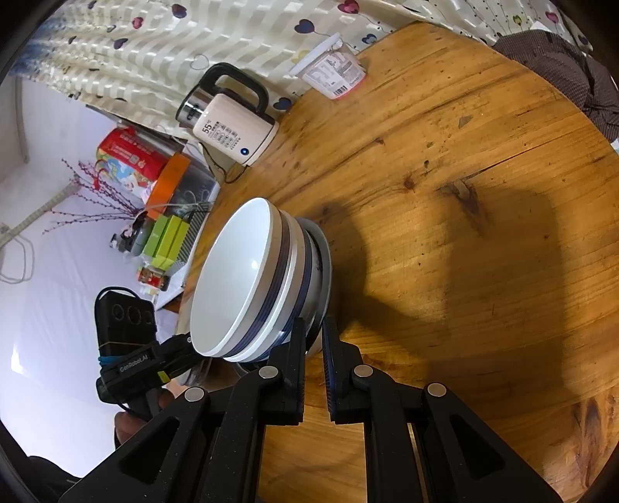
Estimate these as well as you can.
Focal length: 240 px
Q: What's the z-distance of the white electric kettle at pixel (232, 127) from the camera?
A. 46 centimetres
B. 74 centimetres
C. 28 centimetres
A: A
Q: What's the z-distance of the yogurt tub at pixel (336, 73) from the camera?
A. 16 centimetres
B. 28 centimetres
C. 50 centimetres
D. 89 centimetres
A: B
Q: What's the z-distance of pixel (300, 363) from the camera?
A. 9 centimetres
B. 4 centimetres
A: A
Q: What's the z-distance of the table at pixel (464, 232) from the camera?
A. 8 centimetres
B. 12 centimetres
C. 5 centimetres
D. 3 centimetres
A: B
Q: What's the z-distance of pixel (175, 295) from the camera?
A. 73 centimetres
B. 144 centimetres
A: A
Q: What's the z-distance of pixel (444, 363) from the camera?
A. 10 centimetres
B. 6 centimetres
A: A
